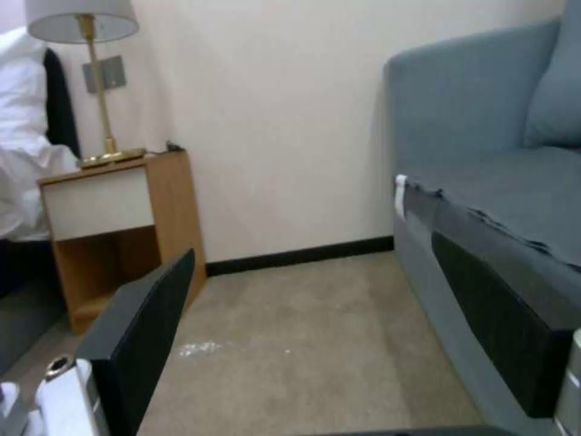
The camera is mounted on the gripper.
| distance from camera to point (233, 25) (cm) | 116.3 |
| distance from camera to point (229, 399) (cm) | 69.8 |
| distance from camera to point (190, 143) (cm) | 125.4 |
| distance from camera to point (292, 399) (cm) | 66.6 |
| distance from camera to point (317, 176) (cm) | 123.7 |
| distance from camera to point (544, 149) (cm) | 77.0 |
